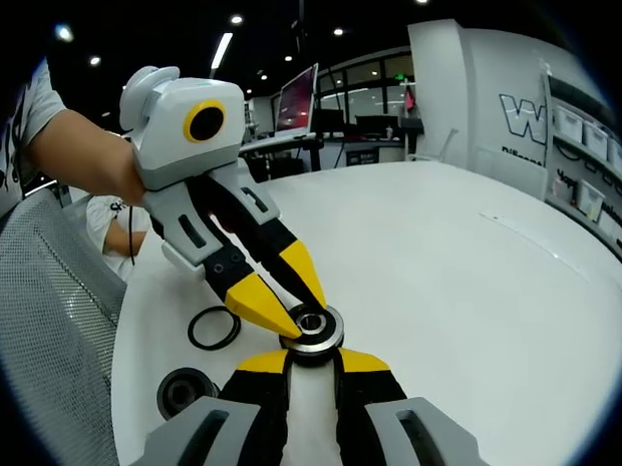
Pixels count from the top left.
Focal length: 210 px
Using depth, how far is the held wheel at 312,331 from the spot at 374,105? I need it in inches.
Answer: 153.5 inches
Which is closest to the camera between the held wheel at 312,331 and the spot at 331,414?
Answer: the spot at 331,414
Straight-line distance, the spot at 389,220 to the spot at 379,211? I need it in inches.
Answer: 1.4 inches
